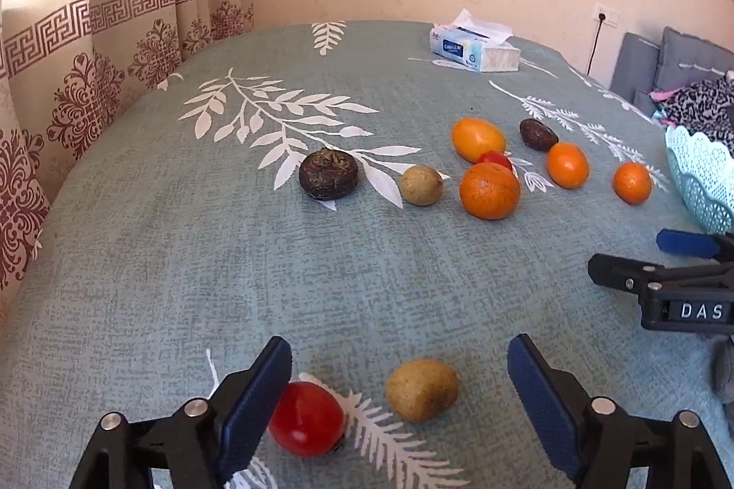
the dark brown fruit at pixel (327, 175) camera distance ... 8.0 inches
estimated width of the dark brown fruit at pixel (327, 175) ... 1.6 inches
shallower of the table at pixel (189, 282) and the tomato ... the tomato
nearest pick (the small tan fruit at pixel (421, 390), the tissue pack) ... the small tan fruit
